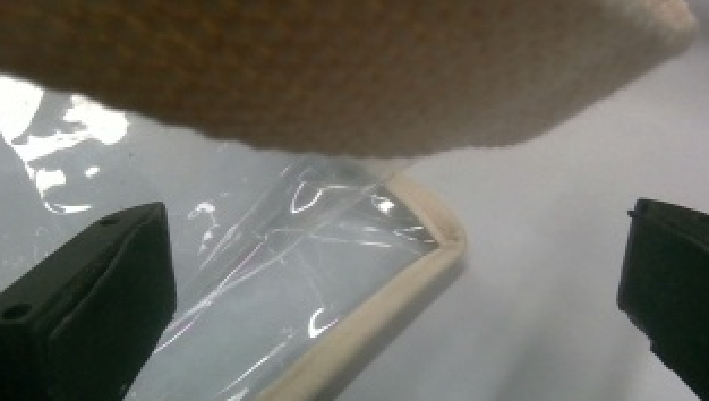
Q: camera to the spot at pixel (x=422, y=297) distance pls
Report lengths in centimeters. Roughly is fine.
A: 16 centimeters or so.
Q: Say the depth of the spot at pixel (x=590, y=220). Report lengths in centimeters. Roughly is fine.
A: About 20 centimeters.
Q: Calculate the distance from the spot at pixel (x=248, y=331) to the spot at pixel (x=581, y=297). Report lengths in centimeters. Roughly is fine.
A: 11 centimeters
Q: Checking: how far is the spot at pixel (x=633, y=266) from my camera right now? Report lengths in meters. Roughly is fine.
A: It's 0.09 meters away.
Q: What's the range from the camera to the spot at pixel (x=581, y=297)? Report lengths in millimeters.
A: Approximately 174 millimeters.
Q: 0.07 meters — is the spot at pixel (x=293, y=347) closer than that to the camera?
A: No.
